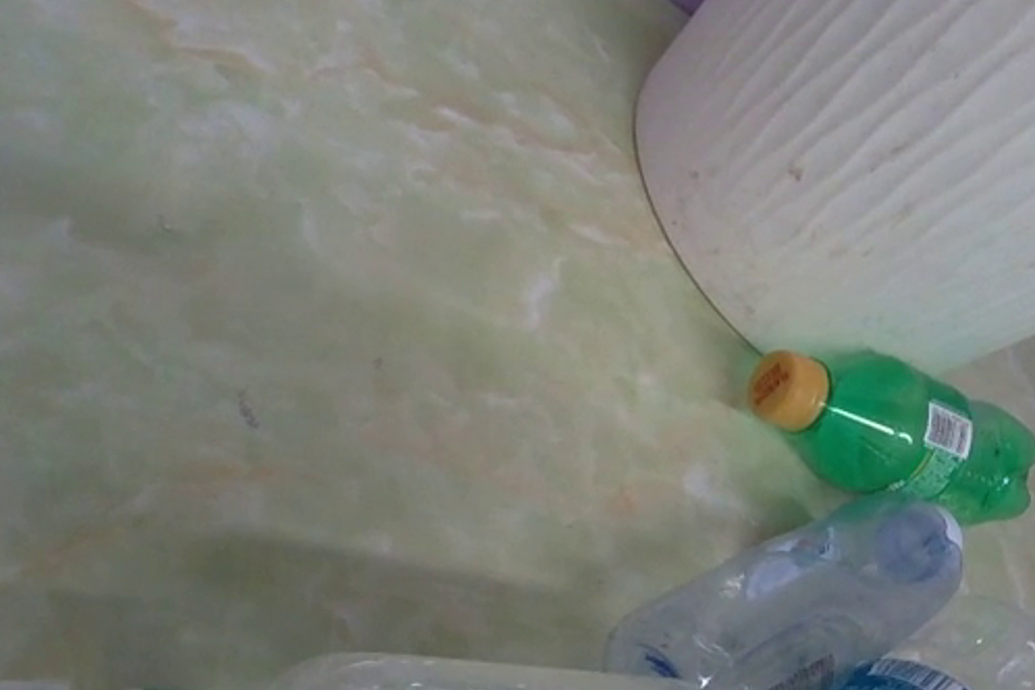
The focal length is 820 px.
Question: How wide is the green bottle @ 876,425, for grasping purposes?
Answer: 6 centimetres.

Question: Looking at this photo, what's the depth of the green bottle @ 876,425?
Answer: 33 centimetres.

